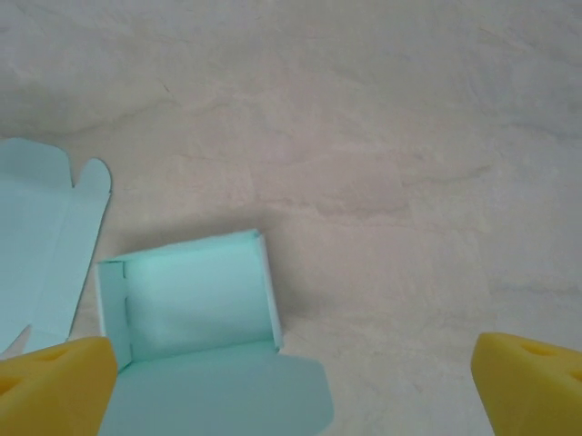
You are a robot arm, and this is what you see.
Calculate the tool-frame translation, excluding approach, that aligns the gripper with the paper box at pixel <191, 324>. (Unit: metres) Left 0.096 metres; down 0.174 metres
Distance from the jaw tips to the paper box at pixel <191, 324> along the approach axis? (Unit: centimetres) 19.8 centimetres
